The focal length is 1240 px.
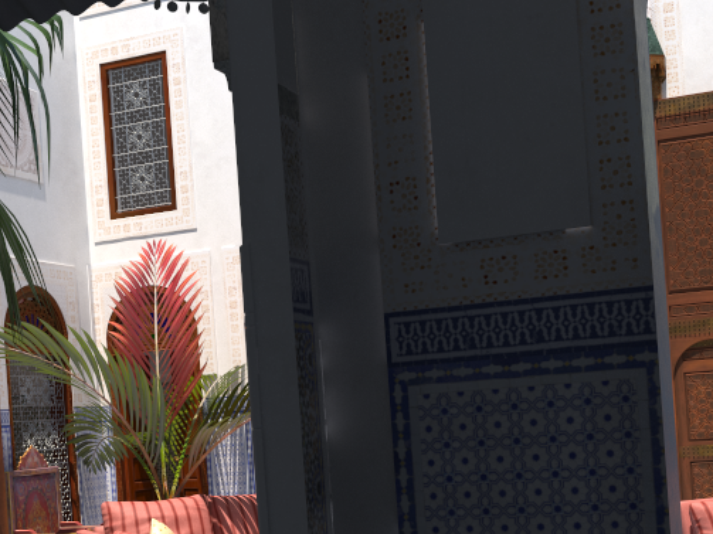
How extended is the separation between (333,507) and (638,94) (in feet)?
2.83

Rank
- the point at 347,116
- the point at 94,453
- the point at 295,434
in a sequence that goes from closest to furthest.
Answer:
the point at 295,434, the point at 347,116, the point at 94,453

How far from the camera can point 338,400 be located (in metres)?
2.21

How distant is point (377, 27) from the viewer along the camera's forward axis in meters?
2.23

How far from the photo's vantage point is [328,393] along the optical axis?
2213 mm

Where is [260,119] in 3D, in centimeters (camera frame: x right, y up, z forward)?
(-15, 23, 197)

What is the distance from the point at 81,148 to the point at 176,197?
755 mm

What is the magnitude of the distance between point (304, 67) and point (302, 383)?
0.57 m

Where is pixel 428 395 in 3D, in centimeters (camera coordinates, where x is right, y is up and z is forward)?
(12, -22, 213)

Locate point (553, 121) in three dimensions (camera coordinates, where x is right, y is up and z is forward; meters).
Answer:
(0.32, 0.23, 2.10)

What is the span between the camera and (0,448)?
6479mm

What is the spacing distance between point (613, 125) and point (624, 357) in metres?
0.37

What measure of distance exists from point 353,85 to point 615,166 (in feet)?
1.60

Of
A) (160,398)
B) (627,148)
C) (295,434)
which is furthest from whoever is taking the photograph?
(160,398)

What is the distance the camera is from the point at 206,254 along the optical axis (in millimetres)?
7504

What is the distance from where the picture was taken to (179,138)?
7636 millimetres

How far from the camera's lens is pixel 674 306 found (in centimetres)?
646

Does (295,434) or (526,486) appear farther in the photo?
(526,486)

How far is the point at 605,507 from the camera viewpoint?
6.60ft

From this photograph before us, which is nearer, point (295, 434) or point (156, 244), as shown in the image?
point (295, 434)

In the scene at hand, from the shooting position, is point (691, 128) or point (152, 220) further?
point (152, 220)

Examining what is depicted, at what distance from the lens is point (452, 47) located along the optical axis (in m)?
2.17

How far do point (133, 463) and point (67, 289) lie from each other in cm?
117
